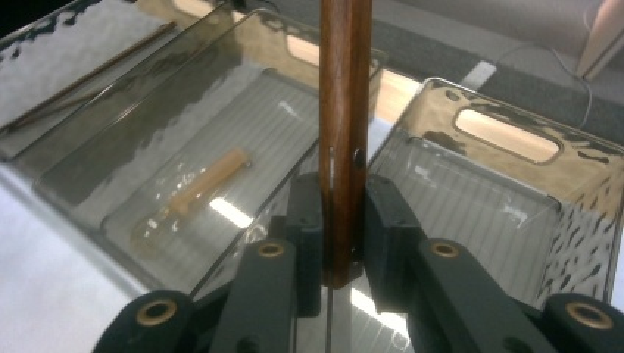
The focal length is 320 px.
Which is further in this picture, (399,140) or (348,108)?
(399,140)

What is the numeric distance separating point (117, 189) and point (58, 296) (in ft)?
0.315

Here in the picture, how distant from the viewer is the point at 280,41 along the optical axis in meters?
0.352

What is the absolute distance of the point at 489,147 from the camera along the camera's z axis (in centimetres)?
29.0

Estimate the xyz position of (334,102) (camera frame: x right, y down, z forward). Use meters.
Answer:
(0.006, -0.020, 0.085)

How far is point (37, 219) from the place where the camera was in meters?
0.295

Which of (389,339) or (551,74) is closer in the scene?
(389,339)

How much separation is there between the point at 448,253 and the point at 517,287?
0.235 m

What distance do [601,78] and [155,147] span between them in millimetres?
1733

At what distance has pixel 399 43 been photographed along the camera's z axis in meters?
1.485

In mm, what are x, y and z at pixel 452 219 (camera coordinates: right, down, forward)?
(124, 38, 281)

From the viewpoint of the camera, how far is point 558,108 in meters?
1.249

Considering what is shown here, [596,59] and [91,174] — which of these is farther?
[596,59]

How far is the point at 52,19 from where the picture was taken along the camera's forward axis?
342mm

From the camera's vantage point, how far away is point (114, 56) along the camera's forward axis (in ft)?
1.361

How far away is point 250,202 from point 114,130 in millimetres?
127

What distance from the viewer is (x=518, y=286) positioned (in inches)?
9.82
